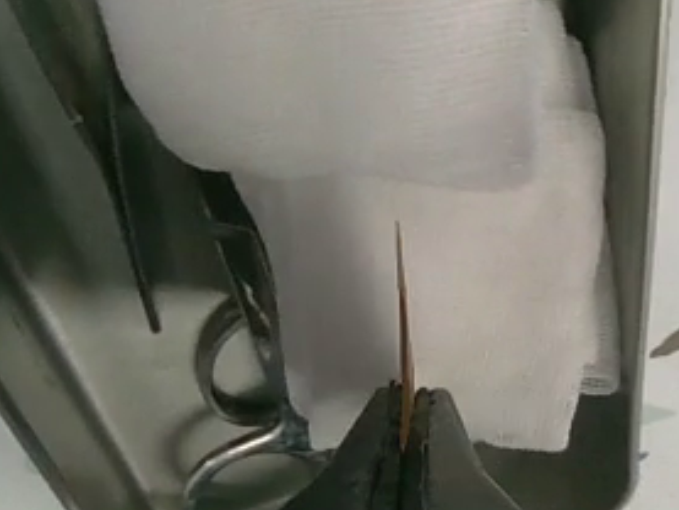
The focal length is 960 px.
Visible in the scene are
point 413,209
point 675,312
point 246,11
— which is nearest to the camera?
point 246,11

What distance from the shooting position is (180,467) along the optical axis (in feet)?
0.58

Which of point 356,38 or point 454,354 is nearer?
point 356,38

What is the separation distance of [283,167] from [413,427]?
38mm

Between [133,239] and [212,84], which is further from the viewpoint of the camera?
[133,239]

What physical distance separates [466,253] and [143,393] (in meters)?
0.06

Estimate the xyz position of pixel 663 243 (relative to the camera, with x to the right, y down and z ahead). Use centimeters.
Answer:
(6.1, -0.2, 17.5)

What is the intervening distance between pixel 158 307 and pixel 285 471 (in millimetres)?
47

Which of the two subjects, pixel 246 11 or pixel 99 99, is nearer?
pixel 246 11

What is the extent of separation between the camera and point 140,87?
0.359 feet

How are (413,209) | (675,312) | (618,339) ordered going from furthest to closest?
(675,312) → (618,339) → (413,209)

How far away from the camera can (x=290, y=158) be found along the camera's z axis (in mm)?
115

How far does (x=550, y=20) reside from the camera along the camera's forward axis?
0.385ft

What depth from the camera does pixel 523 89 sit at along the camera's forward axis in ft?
0.36

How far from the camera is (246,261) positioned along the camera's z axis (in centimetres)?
14.9

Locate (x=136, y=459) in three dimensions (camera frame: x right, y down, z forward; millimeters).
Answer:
(-35, 36, 174)

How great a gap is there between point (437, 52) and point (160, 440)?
9.5 centimetres

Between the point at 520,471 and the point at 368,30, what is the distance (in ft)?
0.34

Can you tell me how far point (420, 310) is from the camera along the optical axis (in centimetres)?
13.6

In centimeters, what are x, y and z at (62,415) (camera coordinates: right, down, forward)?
(-4.2, 2.5, 15.4)

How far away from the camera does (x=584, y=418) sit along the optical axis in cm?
17.2

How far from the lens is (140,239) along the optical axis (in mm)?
144

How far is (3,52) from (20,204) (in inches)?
0.90
